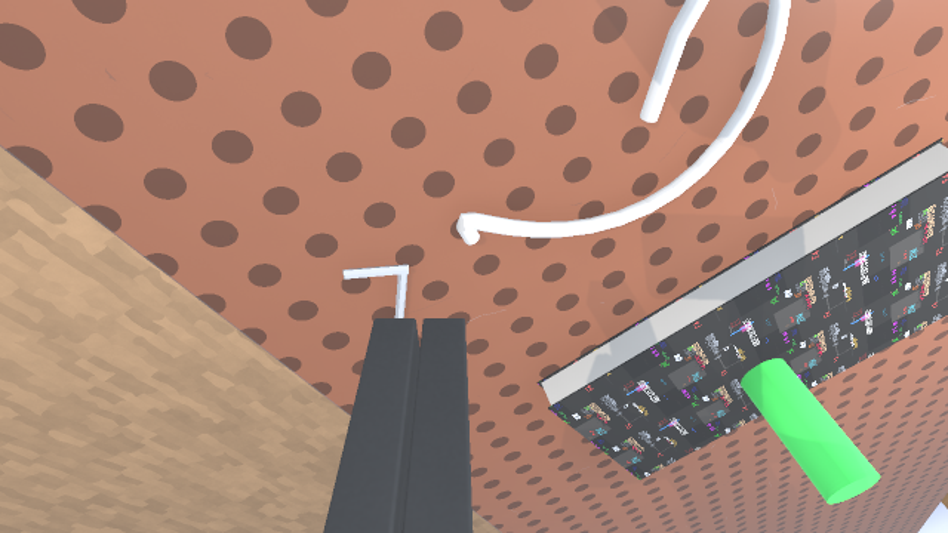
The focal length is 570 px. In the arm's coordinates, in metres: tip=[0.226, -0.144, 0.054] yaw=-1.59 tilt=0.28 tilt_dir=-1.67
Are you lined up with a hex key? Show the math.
Hex key: pixel (385, 271)
Spot straight below the gripper: (342, 55)
Gap right in the picture: about 0.002 m
Gap up in the picture: about -0.090 m
Picture right, in the arm's axes = (cos(yaw), sin(yaw)) = (cos(-1.59), sin(-1.59)) = (-0.019, -1.000)
Picture up, in the arm's axes = (-sin(yaw), cos(yaw)) = (1.000, -0.019)
Move = gap right * picture right + gap up * picture up = 0.002 * (-0.019, -1.000) + (-0.090) * (1.000, -0.019) = (-0.090, 0.000) m
Target = tip + move = (0.226, -0.144) + (-0.090, 0.000) = (0.136, -0.144) m
Distance to move = sqrt((-0.090)^2 + 0.000^2) = 0.090 m
Lined up (within 0.02 m)? 0.090 >= 0.02, so no
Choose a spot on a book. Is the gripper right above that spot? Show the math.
Book: pixel (766, 313)
Spot straight below the gripper: (342, 55)
Gap right in the picture: about 0.201 m
Gap up in the picture: about -0.165 m
Picture right, in the arm's axes = (cos(yaw), sin(yaw)) = (cos(-1.59), sin(-1.59)) = (-0.019, -1.000)
Picture up, in the arm's axes = (-sin(yaw), cos(yaw)) = (1.000, -0.019)
Move = gap right * picture right + gap up * picture up = 0.201 * (-0.019, -1.000) + (-0.165) * (1.000, -0.019) = (-0.169, -0.198) m
Target = tip + move = (0.226, -0.144) + (-0.169, -0.198) = (0.057, -0.342) m
Distance to move = sqrt((-0.169)^2 + (-0.198)^2) = 0.260 m
Lined up (within 0.02 m)? 0.260 >= 0.02, so no
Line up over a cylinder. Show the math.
Cylinder: pixel (809, 431)
Spot straight below the gripper: (342, 55)
Gap right in the picture: about 0.216 m
Gap up in the picture: about -0.219 m
Picture right, in the arm's axes = (cos(yaw), sin(yaw)) = (cos(-1.59), sin(-1.59)) = (-0.019, -1.000)
Picture up, in the arm's axes = (-sin(yaw), cos(yaw)) = (1.000, -0.019)
Move = gap right * picture right + gap up * picture up = 0.216 * (-0.019, -1.000) + (-0.219) * (1.000, -0.019) = (-0.223, -0.212) m
Target = tip + move = (0.226, -0.144) + (-0.223, -0.212) = (0.003, -0.356) m
Distance to move = sqrt((-0.223)^2 + (-0.212)^2) = 0.308 m
Lined up to begin with (within 0.02 m)? 0.308 >= 0.02, so no
